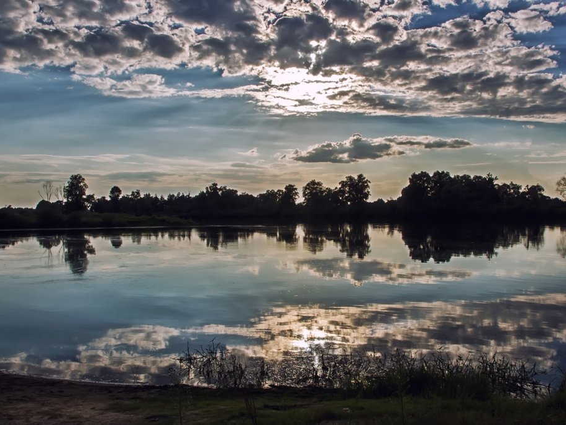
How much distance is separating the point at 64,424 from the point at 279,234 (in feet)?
171

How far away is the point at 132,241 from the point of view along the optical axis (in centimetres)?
4834

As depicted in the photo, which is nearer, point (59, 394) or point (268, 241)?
point (59, 394)

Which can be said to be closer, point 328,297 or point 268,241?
point 328,297

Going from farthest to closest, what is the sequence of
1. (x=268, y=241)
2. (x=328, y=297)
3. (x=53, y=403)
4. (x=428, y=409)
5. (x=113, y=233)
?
(x=113, y=233), (x=268, y=241), (x=328, y=297), (x=53, y=403), (x=428, y=409)

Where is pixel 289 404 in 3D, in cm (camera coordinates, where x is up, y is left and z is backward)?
(-317, -11, -800)

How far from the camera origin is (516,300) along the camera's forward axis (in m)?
16.9

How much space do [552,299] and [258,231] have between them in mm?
50257

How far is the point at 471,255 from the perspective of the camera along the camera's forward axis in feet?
104

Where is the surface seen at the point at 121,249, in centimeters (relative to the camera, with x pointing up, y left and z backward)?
(-295, 1297, -3888)

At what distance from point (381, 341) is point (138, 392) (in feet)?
19.5

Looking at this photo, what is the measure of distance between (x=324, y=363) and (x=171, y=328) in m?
5.31

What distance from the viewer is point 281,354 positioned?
1100 centimetres

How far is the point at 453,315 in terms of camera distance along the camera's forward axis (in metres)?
14.6

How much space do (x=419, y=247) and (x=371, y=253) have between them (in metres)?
6.26

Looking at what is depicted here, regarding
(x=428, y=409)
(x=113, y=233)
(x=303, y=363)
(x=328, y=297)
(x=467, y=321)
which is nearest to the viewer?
(x=428, y=409)

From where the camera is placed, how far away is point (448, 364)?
9.03 meters

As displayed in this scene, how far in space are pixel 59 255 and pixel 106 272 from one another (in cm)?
1173

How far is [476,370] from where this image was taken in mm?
9587

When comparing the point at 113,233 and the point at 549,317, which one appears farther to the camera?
the point at 113,233

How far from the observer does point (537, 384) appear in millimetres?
8892

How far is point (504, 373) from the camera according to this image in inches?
354

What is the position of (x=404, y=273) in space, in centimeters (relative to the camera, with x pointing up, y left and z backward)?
(-299, -596, -2357)
